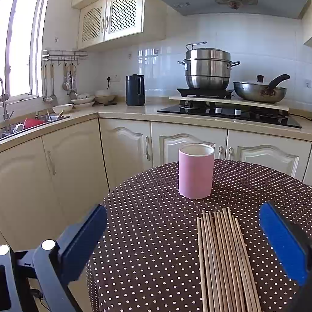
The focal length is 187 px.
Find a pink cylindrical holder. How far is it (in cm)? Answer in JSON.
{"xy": [196, 172], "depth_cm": 40.7}
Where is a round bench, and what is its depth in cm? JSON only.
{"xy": [150, 252], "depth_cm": 28.1}
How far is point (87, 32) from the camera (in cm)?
124.7
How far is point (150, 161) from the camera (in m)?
1.084
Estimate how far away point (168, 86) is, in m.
1.511
